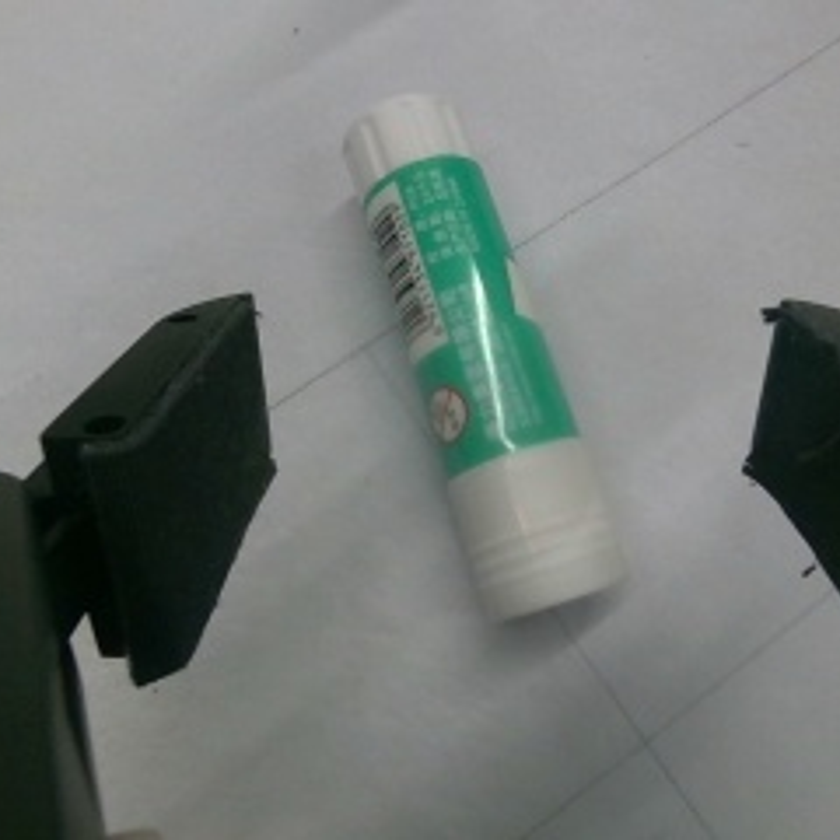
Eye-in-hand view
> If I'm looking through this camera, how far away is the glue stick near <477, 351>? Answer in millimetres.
129 millimetres
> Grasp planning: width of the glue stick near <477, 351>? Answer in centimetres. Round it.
2 centimetres
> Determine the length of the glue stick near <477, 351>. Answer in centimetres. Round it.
10 centimetres
